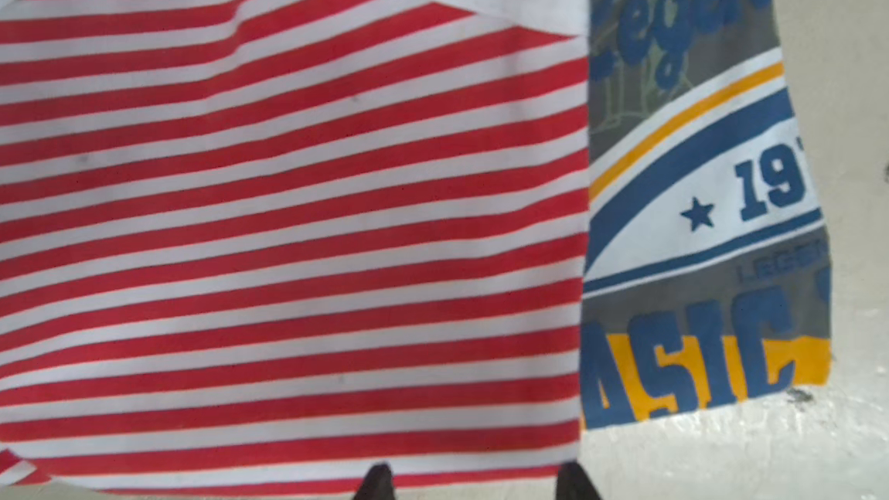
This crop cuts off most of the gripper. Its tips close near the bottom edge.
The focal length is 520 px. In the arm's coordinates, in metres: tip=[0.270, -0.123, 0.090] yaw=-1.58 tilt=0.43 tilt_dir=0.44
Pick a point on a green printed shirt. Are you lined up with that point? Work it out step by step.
Green printed shirt: pixel (668, 8)
Where the gripper would land: (507, 389)
Error right in the picture ≈ 0.038 m
Error up in the picture ≈ 0.089 m
Picture right, in the arm's axes = (cos(yaw), sin(yaw)) = (cos(-1.58), sin(-1.58)) = (-0.009, -1.000)
Picture up, in the arm's axes = (-sin(yaw), cos(yaw)) = (1.000, -0.009)
Move = error right · picture right + error up · picture up = 0.038 · (-0.009, -1.000) + 0.089 · (1.000, -0.009) = (0.089, -0.039) m
Target = tip + move = (0.270, -0.123) + (0.089, -0.039) = (0.359, -0.162) m
Distance to move = √(0.089² + (-0.039)²) = 0.097 m
Lined up (within 0.02 m)? 0.097 ≥ 0.02, so no
